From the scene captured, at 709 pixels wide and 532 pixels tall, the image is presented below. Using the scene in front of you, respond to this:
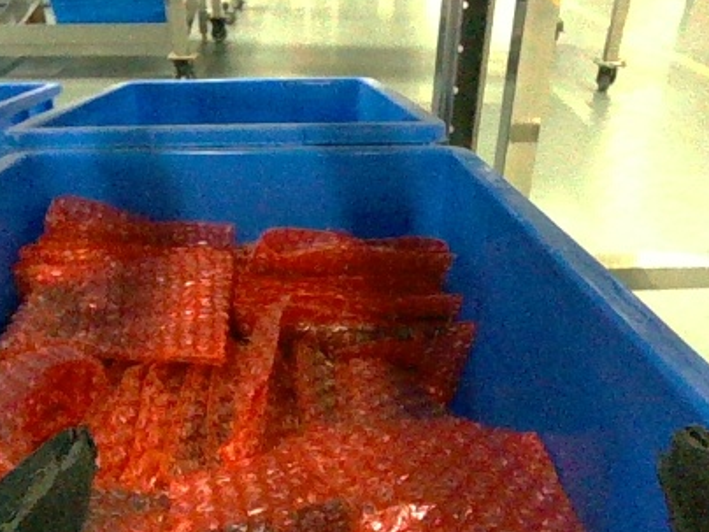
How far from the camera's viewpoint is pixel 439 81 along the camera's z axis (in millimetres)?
843

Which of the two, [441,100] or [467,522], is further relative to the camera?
[441,100]

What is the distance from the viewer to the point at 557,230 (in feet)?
1.191

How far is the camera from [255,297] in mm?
437

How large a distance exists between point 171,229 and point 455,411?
0.779ft

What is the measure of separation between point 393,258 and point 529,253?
12.8cm

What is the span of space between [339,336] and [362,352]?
0.017 m

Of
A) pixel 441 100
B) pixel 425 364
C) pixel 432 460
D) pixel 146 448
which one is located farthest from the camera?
pixel 441 100

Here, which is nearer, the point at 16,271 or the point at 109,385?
the point at 109,385

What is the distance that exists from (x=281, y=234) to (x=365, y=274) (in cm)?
6.2

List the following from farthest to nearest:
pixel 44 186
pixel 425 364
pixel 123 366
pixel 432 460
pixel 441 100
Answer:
pixel 441 100, pixel 44 186, pixel 425 364, pixel 123 366, pixel 432 460

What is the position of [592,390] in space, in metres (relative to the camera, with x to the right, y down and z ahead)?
(0.092, 0.049, 0.279)

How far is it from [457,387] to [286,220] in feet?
0.600

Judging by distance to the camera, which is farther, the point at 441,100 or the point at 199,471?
the point at 441,100

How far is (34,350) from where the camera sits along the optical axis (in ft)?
1.230

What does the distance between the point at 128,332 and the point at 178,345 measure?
0.035m

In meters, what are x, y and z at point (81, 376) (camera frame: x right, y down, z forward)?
(-0.132, 0.054, 0.331)

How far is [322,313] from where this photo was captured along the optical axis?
0.438 metres

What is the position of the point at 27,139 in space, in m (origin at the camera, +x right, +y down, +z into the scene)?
(-0.251, -0.097, 0.527)

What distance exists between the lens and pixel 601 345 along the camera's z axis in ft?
0.891

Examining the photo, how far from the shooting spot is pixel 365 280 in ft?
1.531

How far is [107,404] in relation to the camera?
1.066ft

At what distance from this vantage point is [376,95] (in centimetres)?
82.8
